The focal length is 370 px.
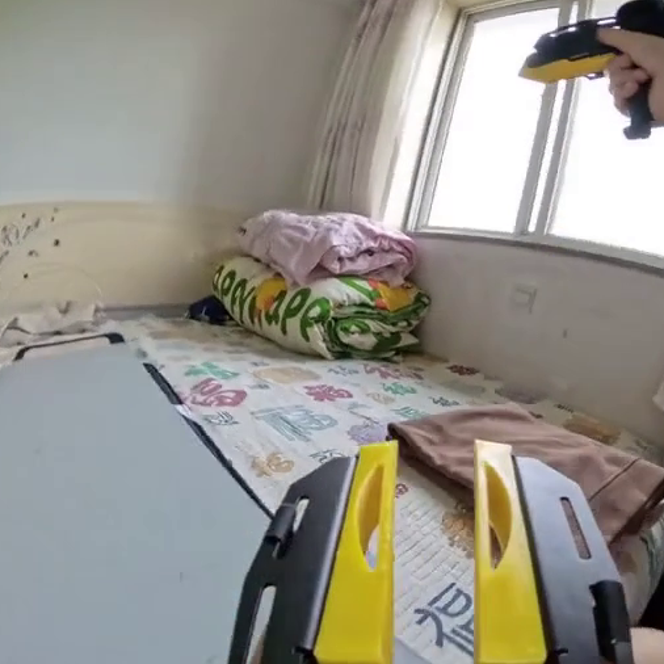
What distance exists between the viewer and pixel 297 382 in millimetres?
1113

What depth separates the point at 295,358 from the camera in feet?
4.783

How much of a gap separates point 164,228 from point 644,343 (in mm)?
2508

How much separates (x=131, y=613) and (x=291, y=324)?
1269 mm

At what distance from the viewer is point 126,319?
1938 millimetres

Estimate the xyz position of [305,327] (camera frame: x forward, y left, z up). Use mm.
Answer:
(1441, 102, 19)

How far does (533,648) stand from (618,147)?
1.907 meters

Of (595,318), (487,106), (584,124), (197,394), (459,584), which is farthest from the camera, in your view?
(487,106)

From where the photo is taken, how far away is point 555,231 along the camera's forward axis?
59.02 inches

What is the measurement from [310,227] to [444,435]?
3.938 ft

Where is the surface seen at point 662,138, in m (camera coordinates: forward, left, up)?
(1.077, -1.259, 0.957)

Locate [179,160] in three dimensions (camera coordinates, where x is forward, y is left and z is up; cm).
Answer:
(221.1, 98.5, 109.4)

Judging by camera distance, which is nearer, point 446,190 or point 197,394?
point 197,394

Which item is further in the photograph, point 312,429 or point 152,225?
point 152,225

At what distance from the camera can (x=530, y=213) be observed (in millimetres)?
1581

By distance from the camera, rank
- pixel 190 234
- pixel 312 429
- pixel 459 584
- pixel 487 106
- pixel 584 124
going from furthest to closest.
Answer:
1. pixel 190 234
2. pixel 487 106
3. pixel 584 124
4. pixel 312 429
5. pixel 459 584

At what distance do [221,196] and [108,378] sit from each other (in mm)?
1770

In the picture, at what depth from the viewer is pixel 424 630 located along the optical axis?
0.860 feet

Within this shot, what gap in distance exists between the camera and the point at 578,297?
117.7 centimetres

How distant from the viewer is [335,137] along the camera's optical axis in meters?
2.338

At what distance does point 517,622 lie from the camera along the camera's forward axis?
0.048m

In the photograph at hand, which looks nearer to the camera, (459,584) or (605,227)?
(459,584)

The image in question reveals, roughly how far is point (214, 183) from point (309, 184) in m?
0.608
